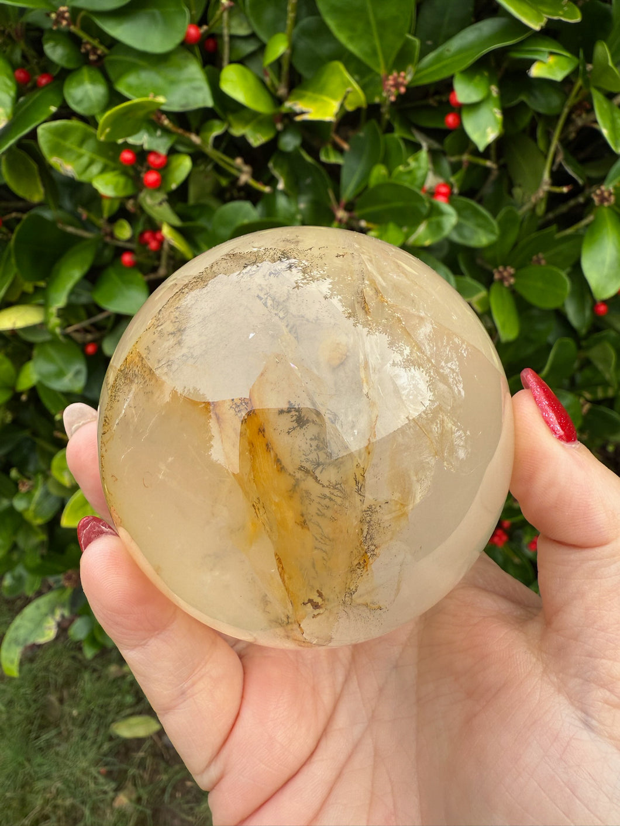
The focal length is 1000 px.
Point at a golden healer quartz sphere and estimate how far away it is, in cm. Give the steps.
Location: (304, 438)
Endpoints: (304, 226), (304, 643)
Span in the image = 643 − 226 = 417 px
True span ≈ 9.7 cm
Depth = focal length × true span ÷ span in the image = 1000 × 9.7 ÷ 417 = 23.3 cm
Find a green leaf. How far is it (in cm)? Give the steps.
Location: (468, 49)
Endpoints: (409, 83), (517, 22)
Span in the image = √((517 − 409)² + (83 − 22)²) = 124 px
True span ≈ 3.7 cm
Depth = focal length × true span ÷ span in the image = 1000 × 3.7 ÷ 124 = 29.8 cm
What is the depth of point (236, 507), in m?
0.23
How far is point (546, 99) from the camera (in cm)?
30.4
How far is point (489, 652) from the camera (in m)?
0.28
